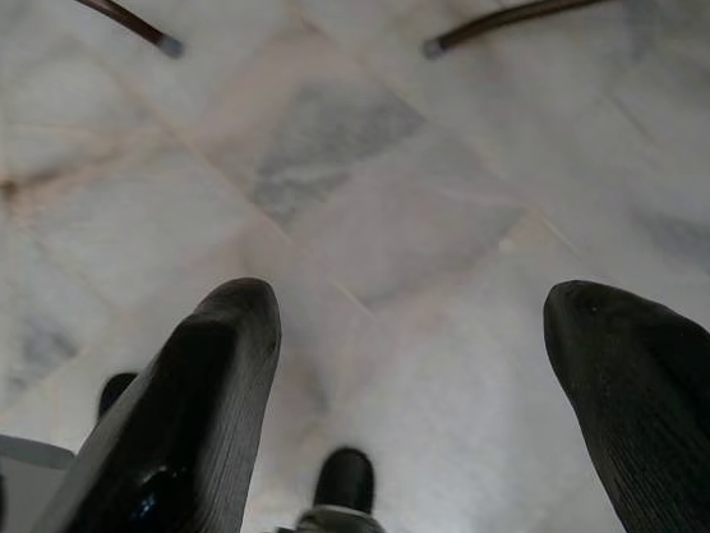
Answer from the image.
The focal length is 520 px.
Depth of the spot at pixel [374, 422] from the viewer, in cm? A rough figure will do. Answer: It's about 63 centimeters away.
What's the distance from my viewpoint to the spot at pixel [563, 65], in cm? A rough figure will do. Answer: Roughly 81 centimeters from the viewpoint.
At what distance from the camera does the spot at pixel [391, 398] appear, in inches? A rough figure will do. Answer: About 25 inches.
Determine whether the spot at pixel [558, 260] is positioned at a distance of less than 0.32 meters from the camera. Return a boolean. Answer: false
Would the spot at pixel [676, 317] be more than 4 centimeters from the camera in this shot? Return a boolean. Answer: true
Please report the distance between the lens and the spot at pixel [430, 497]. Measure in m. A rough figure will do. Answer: I'd estimate 0.62 meters.
